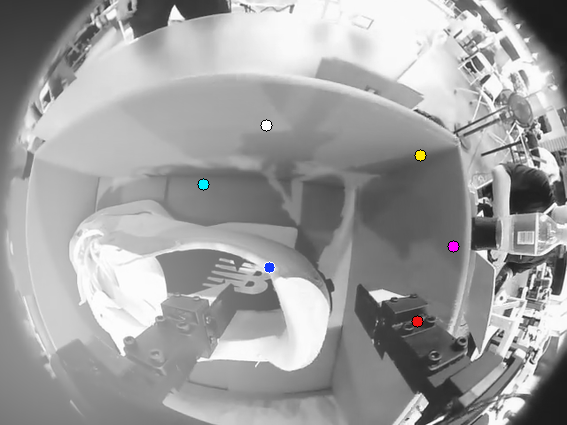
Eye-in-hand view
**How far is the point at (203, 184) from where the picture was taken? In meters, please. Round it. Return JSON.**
{"answer_m": 0.17}

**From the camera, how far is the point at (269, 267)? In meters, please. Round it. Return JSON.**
{"answer_m": 0.09}

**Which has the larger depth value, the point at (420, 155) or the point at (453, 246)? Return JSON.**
{"answer": "point at (420, 155)"}

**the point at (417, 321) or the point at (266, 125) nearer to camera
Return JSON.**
{"answer": "point at (417, 321)"}

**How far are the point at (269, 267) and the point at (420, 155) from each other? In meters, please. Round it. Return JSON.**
{"answer_m": 0.11}

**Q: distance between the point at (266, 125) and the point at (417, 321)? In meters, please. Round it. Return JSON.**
{"answer_m": 0.12}

